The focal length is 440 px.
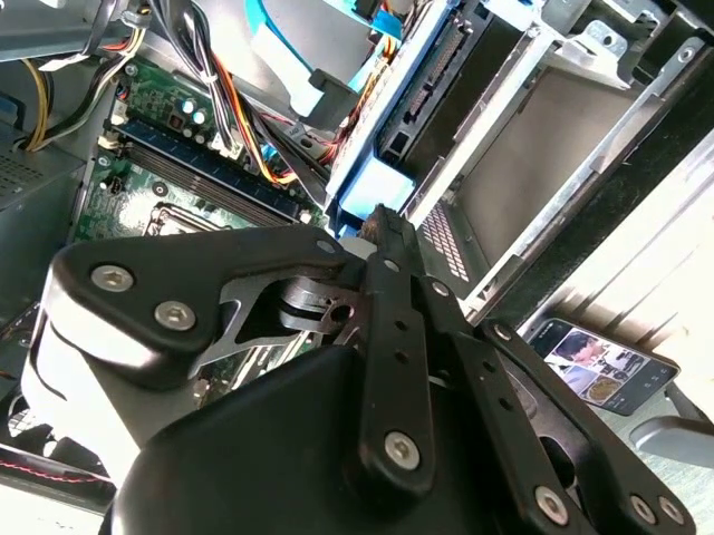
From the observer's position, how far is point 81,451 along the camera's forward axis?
0.979 ft

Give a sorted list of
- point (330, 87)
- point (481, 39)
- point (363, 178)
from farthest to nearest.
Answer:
point (363, 178) > point (481, 39) > point (330, 87)

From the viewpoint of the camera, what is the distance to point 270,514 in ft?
0.180

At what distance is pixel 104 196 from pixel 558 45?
32.4 centimetres

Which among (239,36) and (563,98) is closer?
(563,98)

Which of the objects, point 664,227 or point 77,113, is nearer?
point 77,113

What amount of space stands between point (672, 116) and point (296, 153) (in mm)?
185

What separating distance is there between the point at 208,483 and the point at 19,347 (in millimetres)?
396

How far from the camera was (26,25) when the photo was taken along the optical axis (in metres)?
0.190

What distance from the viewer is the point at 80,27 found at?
0.226 metres

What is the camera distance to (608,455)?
0.289 ft

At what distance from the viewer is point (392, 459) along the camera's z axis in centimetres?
6.2

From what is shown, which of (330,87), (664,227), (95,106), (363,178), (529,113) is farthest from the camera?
(664,227)

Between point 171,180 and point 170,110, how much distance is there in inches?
1.96

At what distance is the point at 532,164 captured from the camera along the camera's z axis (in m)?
0.251

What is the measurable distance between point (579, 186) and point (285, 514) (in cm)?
16.4

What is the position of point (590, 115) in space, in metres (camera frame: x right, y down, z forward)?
(0.114, -0.073, 0.212)

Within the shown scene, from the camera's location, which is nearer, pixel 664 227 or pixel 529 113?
pixel 529 113

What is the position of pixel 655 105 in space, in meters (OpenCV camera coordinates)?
(0.107, -0.057, 0.155)

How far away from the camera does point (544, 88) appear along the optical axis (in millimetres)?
278

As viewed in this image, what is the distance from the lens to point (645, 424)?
68.8 cm

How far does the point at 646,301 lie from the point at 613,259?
6.1 cm

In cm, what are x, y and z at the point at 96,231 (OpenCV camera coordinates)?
(-21.1, -2.7, 35.6)
